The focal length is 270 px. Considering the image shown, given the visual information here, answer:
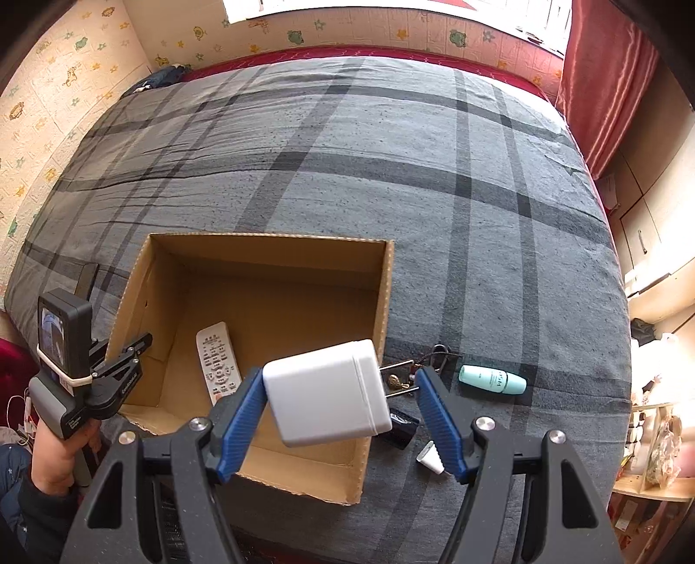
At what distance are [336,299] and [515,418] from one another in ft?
0.896

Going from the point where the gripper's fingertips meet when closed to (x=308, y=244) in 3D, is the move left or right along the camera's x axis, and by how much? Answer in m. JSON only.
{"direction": "left", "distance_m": 0.033}

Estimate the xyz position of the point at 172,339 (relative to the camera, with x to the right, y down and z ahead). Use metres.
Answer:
(-0.249, 0.056, 0.330)

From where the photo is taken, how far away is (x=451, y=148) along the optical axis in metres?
0.418

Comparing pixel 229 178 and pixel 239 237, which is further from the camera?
pixel 229 178

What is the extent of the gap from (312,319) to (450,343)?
168mm

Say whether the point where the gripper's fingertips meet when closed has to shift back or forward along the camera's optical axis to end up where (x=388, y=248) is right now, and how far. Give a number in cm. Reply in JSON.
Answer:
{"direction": "forward", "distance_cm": 9.4}

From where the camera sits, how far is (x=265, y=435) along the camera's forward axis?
27.9 cm

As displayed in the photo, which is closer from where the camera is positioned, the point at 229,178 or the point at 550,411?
the point at 550,411

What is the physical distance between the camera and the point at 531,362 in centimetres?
27.4

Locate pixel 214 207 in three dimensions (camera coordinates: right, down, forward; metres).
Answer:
(-0.228, -0.167, 0.416)

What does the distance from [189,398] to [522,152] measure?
751mm

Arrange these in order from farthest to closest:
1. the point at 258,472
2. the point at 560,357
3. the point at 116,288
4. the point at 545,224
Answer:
the point at 116,288
the point at 545,224
the point at 560,357
the point at 258,472

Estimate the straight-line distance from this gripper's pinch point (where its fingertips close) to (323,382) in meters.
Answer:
0.026

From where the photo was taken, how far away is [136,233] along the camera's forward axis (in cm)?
42.2

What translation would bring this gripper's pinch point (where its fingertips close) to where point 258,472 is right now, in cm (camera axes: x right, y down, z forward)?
(-7.3, 10.9, 5.6)

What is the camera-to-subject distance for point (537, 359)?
27.3 cm

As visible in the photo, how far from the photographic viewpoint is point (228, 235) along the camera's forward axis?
9.77 inches

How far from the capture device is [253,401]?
0.311ft

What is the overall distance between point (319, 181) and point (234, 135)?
299mm

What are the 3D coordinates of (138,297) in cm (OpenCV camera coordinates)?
(-25.4, -0.5, 26.2)

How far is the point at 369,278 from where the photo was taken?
280 millimetres

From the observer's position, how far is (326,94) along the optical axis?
0.514m

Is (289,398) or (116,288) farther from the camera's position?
(116,288)

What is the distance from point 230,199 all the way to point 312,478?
43.5cm

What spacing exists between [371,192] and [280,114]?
0.348m

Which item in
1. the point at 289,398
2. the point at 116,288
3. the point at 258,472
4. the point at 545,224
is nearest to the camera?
the point at 289,398
